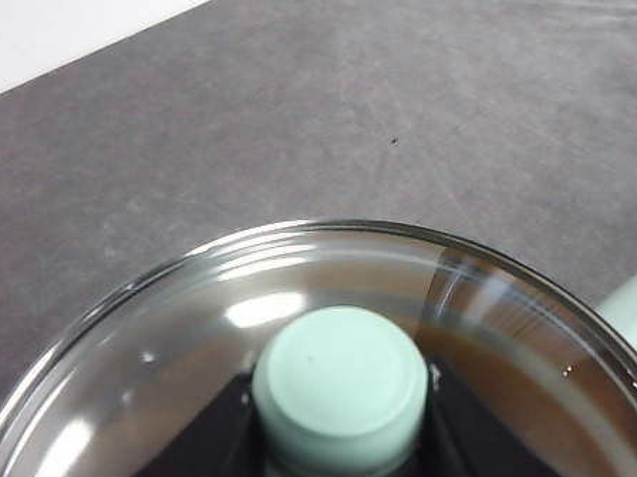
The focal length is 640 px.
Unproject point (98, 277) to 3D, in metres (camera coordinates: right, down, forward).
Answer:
(-0.130, 0.023, 0.391)

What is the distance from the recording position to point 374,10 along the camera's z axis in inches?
25.70

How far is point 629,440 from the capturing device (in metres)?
0.150

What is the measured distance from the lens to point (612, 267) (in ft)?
1.279

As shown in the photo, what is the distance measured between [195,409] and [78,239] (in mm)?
278

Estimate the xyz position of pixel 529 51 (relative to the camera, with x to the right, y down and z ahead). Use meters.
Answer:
(0.194, -0.172, 0.586)

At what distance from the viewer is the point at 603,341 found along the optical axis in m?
0.160

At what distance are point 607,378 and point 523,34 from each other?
52.3 centimetres

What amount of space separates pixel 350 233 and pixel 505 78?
0.424m

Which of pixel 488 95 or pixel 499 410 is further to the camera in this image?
pixel 488 95

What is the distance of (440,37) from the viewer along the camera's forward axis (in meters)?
0.610

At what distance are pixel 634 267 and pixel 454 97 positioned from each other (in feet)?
0.702

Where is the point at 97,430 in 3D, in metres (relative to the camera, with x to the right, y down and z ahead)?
(-0.053, 0.047, 0.160)

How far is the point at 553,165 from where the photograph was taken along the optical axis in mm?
463

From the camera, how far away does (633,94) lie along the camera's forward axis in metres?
0.531

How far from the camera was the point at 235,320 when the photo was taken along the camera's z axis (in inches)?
6.88

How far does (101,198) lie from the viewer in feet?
1.459

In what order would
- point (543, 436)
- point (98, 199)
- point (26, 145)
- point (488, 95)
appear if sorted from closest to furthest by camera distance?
point (543, 436) → point (98, 199) → point (26, 145) → point (488, 95)

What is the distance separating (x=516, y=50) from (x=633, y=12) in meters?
0.156

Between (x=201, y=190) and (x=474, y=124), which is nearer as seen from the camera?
(x=201, y=190)

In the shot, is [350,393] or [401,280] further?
[401,280]

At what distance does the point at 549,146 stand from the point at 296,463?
0.435 metres

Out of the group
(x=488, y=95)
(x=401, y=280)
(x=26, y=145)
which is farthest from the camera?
(x=488, y=95)
